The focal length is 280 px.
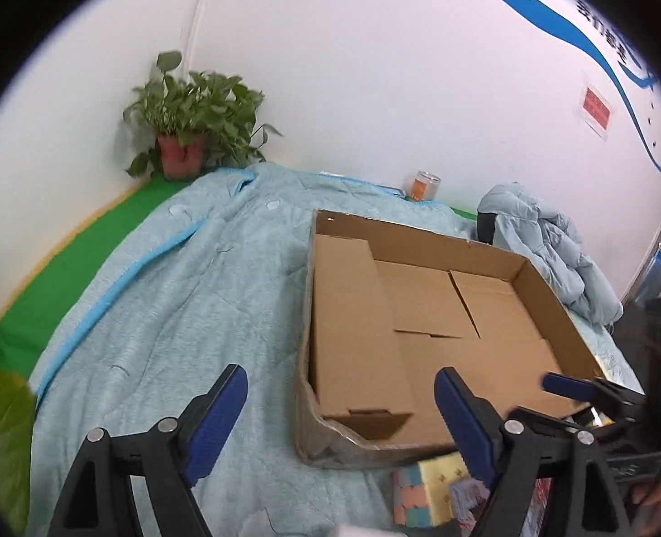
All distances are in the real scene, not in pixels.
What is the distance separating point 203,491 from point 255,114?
0.892m

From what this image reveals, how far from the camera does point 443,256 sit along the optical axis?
47.6cm

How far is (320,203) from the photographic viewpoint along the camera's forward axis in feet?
2.167

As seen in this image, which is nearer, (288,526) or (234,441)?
(288,526)

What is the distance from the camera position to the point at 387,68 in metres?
0.680

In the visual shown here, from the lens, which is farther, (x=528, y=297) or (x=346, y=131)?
(x=346, y=131)

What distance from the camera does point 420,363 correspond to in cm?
30.7

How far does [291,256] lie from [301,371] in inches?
10.45

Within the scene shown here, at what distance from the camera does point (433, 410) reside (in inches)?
9.96

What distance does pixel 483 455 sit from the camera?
5.5 centimetres

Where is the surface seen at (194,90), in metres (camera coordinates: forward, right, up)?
(0.528, -0.338, 0.450)

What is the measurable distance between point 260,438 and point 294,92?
0.856m

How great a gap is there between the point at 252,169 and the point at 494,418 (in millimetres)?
713

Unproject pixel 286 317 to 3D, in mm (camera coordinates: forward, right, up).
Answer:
(331, -54, -59)

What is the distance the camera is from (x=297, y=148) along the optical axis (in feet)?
2.698

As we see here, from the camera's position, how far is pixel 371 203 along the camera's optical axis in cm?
73.8

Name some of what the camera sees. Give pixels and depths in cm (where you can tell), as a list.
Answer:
- light blue quilt (179, 304): 30.4 cm
- green mat (80, 268)
- open cardboard tray (556, 308): 37.1 cm

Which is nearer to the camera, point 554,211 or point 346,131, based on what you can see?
point 554,211
